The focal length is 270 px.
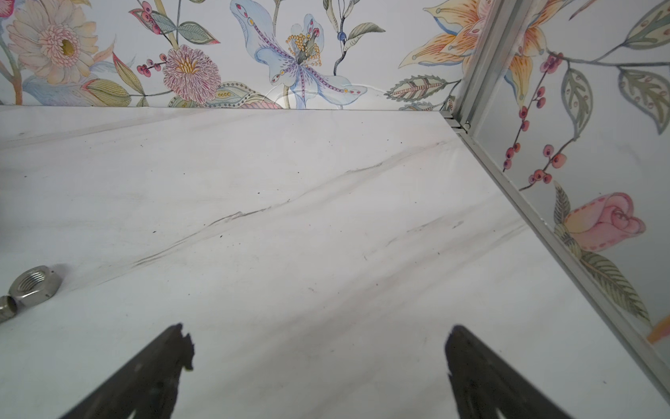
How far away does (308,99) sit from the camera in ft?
1.495

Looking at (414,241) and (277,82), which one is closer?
(414,241)

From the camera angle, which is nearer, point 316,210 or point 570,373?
point 570,373

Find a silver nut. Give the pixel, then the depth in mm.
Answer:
(34,288), 176 mm

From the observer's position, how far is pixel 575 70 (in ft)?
1.020

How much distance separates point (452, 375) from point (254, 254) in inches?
6.66

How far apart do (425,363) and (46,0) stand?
604 millimetres

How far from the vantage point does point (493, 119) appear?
42.1 cm

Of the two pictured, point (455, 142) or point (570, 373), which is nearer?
point (570, 373)

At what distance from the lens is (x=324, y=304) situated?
206 mm

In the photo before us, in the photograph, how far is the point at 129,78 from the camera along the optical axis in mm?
395

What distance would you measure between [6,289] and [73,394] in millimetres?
106

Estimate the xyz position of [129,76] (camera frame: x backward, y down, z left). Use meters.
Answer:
(-0.394, -0.202, 0.335)

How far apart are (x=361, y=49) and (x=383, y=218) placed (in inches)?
11.27

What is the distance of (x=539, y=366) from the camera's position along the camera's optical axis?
19.5cm

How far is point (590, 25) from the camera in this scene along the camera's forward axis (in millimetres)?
294

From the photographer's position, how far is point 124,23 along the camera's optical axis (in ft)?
1.150

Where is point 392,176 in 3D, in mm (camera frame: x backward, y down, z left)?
(-315, -38, -65)
